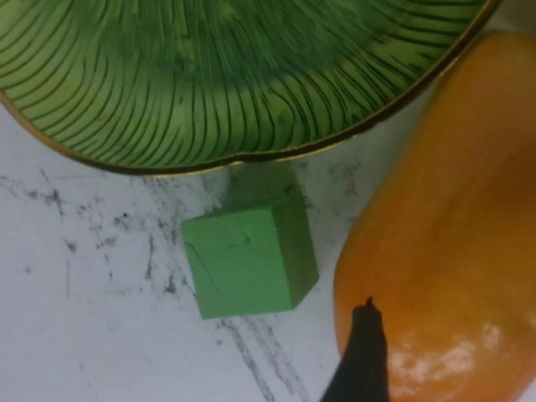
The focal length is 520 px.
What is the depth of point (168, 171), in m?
0.170
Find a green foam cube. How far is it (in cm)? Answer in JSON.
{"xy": [248, 244], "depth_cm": 17.2}
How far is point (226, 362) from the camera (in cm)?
22.3
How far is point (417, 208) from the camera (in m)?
0.136
